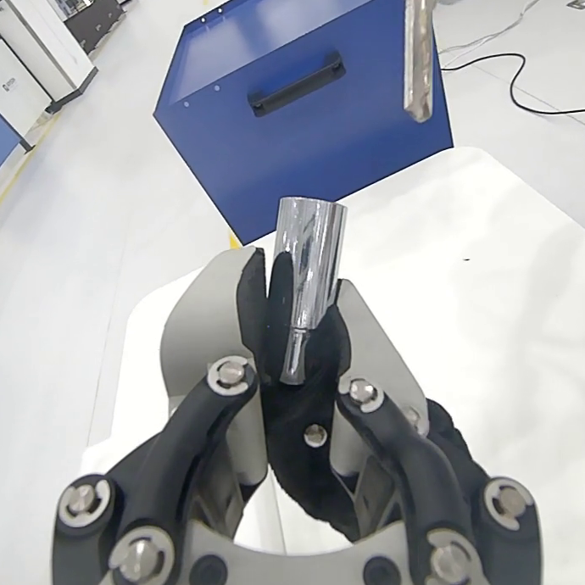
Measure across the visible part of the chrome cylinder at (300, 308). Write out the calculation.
Real size ≈ 5.0 cm
Edge pixels: (292, 383), (313, 199)
Size in pixels = √((313 − 292)² + (383 − 199)²) = 185 px
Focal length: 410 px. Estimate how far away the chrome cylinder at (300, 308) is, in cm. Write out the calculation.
Distance = focal length × real size / size in pixels = 410 × 5.0 / 185 = 11.1 cm
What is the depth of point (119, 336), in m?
1.663
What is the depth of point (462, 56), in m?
2.071
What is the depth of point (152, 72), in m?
4.644
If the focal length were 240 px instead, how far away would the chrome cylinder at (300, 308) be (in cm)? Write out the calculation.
Distance = focal length × real size / size in pixels = 240 × 5.0 / 185 = 6.5 cm
